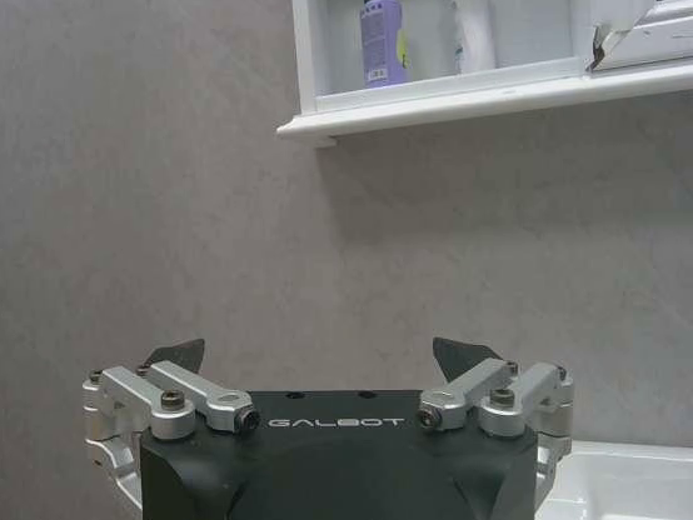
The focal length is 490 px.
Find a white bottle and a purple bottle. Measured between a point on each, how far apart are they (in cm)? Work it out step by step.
White bottle: at (474, 53), depth ≈ 50.4 cm
Purple bottle: at (380, 16), depth ≈ 49.3 cm
Difference in the image plane ≈ 10.4 cm
Depth difference = 50.4 - 49.3 = 1.1 cm
Distance = sqrt(difference in the image plane^2 + depth difference^2) = sqrt(10.4^2 + 1.1^2) = 10.5 cm
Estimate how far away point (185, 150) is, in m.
0.673
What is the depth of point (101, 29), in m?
0.699
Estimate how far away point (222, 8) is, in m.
0.638
